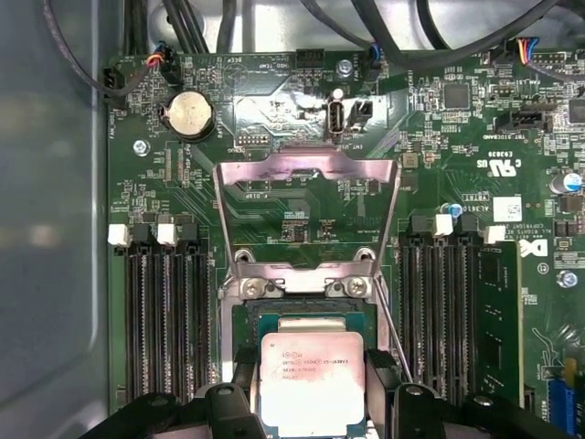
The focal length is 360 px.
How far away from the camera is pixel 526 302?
0.168 metres

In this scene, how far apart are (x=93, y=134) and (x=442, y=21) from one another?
0.180m

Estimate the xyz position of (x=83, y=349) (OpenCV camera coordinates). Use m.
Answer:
(-0.088, 0.053, 0.153)

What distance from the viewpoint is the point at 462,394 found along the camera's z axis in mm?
164

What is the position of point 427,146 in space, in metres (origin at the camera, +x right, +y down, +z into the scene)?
(0.064, -0.037, 0.169)

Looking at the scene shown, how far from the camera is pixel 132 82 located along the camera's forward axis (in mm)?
153

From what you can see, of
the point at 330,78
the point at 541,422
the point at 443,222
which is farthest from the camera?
the point at 330,78

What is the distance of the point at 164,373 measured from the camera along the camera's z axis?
0.166 metres

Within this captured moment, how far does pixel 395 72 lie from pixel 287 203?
0.080 m

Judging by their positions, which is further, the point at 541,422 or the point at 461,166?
the point at 461,166

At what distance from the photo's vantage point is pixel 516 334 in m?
0.135

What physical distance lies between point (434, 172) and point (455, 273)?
0.048 m

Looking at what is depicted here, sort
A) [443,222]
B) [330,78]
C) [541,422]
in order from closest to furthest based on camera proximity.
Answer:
[541,422] < [443,222] < [330,78]

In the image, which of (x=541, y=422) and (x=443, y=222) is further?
(x=443, y=222)

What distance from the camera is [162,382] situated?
0.544 ft

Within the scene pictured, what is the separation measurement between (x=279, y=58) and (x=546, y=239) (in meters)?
0.152

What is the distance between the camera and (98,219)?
164mm

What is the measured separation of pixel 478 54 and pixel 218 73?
123 millimetres

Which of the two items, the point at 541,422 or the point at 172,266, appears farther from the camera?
the point at 172,266

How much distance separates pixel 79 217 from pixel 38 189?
0.026m

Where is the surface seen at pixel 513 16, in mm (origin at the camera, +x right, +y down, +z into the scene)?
(114, -107, 184)

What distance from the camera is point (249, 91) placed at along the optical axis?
0.170 metres

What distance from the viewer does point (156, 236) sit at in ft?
0.542
